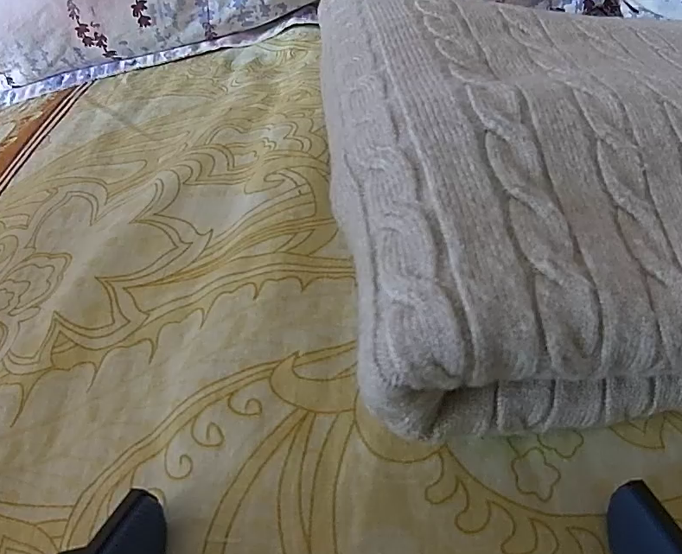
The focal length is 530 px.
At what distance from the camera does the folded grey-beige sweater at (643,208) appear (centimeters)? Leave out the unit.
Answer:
10.9
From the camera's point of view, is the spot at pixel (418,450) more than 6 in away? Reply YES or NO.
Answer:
NO.
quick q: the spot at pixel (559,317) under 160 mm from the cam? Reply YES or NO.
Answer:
YES.
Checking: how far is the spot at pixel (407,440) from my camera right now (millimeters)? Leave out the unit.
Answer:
120
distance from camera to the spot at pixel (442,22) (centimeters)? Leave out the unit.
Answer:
16.0
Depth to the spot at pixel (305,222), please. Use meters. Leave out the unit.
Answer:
0.176
